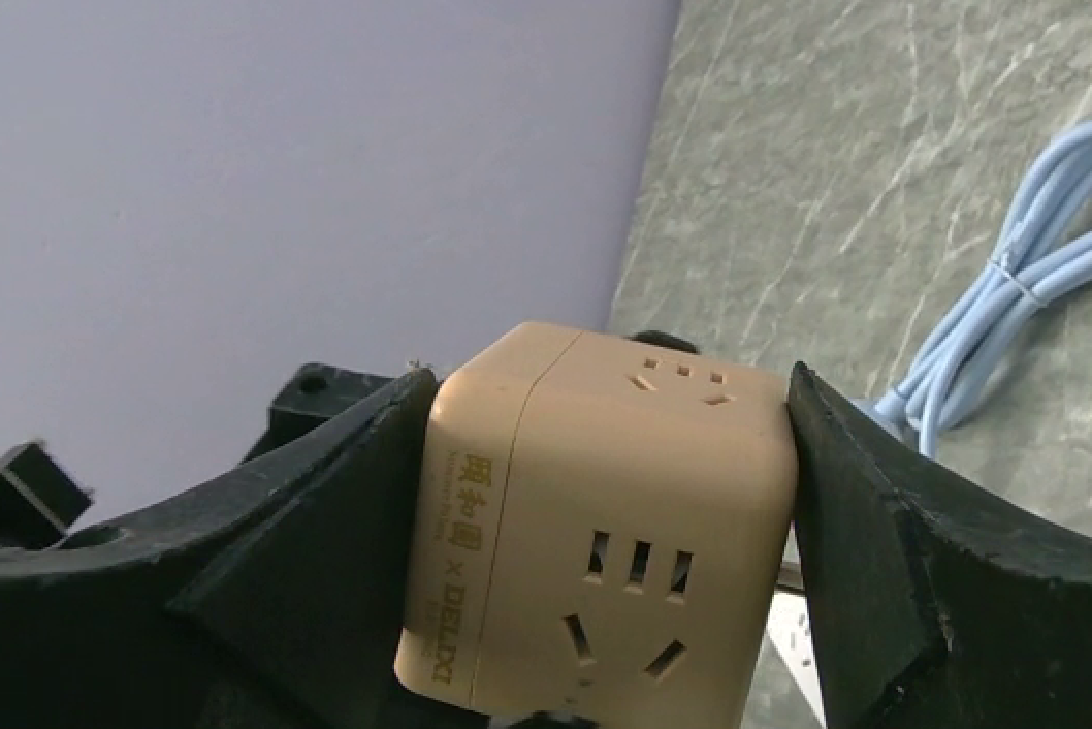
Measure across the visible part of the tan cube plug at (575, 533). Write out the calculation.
Physical size ~ 5.4 cm
Opposite edges: (419, 498), (774, 579)
Apparent size = sqrt((774 - 419)**2 + (579 - 498)**2) = 364 px
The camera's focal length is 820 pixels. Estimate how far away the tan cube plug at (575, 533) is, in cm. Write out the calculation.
Depth = focal length * physical size / apparent size = 820 * 5.4 / 364 = 12.2 cm
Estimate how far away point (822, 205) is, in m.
0.524
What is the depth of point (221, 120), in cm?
67.4
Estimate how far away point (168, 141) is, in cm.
65.6
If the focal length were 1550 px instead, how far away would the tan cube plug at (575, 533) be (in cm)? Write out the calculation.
Depth = focal length * physical size / apparent size = 1550 * 5.4 / 364 = 23.0 cm
